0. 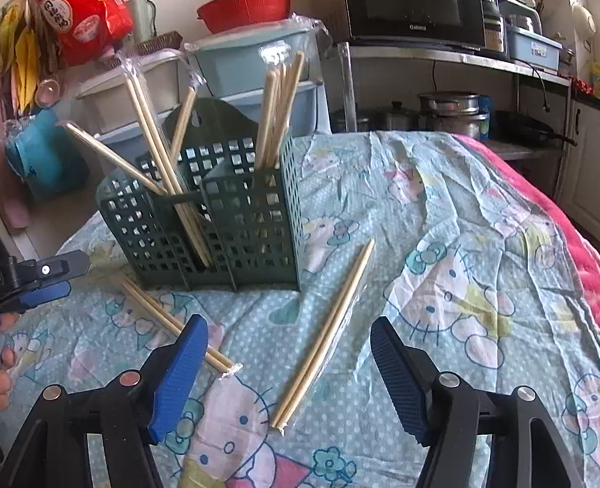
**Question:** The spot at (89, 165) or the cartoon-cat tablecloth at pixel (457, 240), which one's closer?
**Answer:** The cartoon-cat tablecloth at pixel (457, 240).

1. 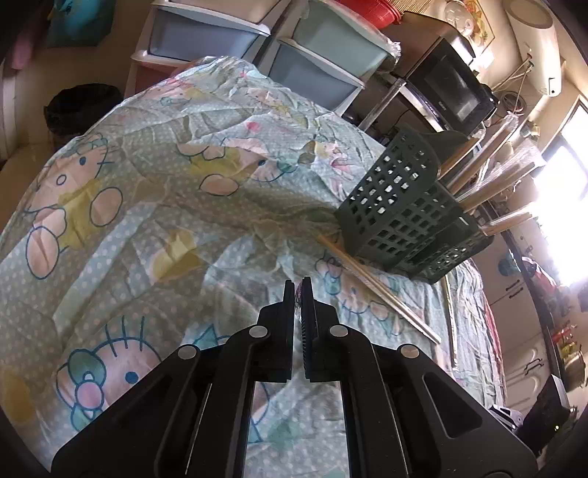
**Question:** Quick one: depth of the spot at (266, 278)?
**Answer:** Roughly 14.5 centimeters.

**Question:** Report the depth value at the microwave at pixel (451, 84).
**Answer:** Roughly 54.2 centimeters.

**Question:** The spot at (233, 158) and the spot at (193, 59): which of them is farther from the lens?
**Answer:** The spot at (193, 59).

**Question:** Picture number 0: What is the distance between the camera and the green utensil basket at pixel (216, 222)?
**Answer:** Roughly 21.5 centimeters.

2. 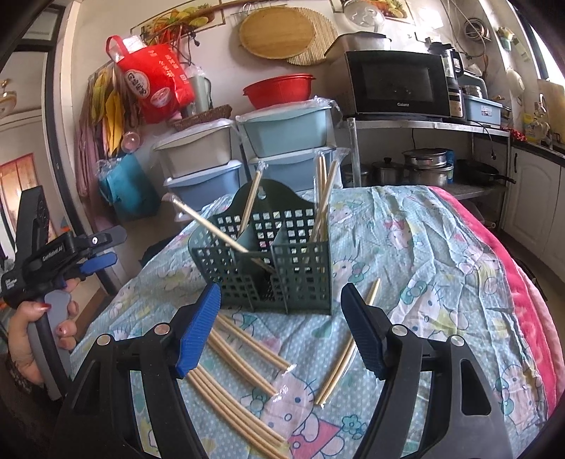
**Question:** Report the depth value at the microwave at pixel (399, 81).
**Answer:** Roughly 54.6 centimeters.

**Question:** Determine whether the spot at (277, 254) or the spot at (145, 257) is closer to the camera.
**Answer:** The spot at (277, 254).

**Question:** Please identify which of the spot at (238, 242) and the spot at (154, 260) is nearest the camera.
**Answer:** The spot at (238, 242).

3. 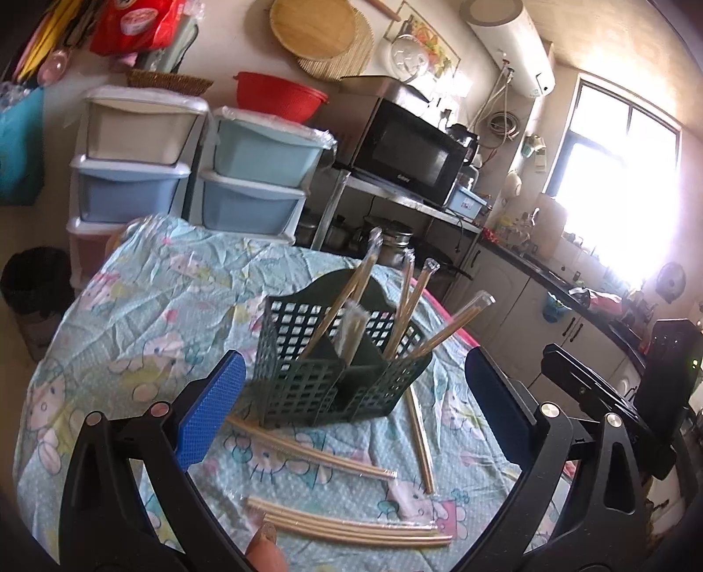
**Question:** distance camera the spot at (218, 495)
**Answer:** Roughly 15.5 centimeters.

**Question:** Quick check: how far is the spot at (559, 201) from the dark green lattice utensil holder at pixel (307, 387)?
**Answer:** Roughly 231.8 centimeters.

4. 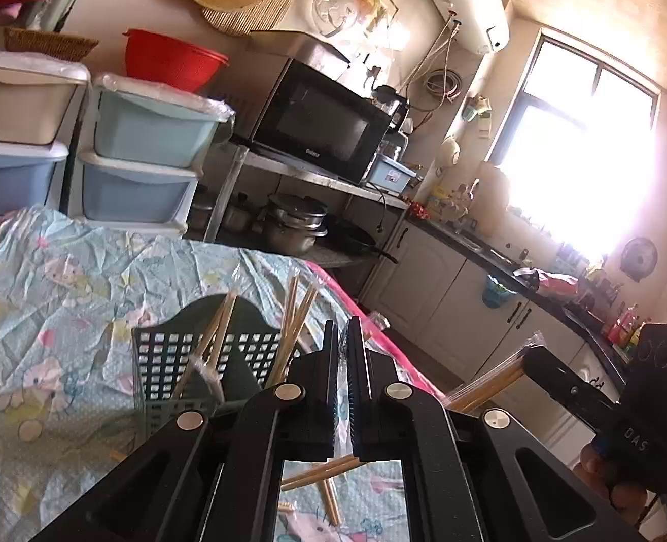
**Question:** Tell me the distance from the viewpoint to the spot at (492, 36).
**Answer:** Roughly 131.2 centimeters.

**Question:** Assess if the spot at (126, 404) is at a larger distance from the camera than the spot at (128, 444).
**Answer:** Yes.

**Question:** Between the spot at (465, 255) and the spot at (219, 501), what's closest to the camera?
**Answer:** The spot at (219, 501).

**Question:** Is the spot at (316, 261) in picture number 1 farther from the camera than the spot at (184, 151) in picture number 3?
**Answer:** No.

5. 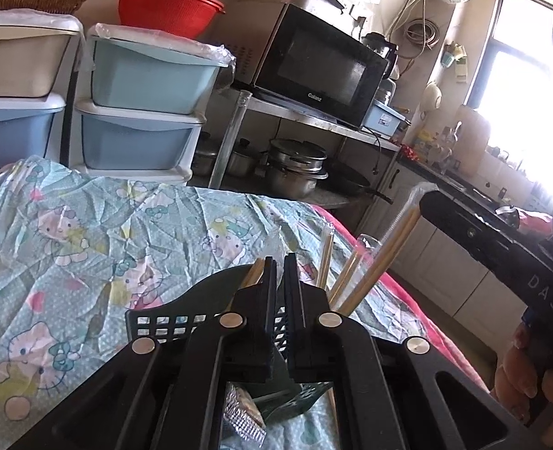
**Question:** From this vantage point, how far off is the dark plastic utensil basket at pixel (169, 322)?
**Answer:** Roughly 18.2 centimeters.

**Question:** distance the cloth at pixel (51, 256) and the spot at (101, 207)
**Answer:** Roughly 14.1 centimeters.

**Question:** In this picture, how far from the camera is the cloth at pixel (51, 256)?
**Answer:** Roughly 27.8 centimeters.

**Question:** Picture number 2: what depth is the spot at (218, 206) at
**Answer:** Roughly 68.1 centimeters.

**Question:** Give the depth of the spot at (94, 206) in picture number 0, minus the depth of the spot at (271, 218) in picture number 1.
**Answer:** 84.8 centimeters.

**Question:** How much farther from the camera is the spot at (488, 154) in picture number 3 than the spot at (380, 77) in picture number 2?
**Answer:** 105.9 centimeters.

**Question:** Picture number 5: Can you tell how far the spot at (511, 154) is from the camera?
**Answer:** Roughly 144.2 centimeters.

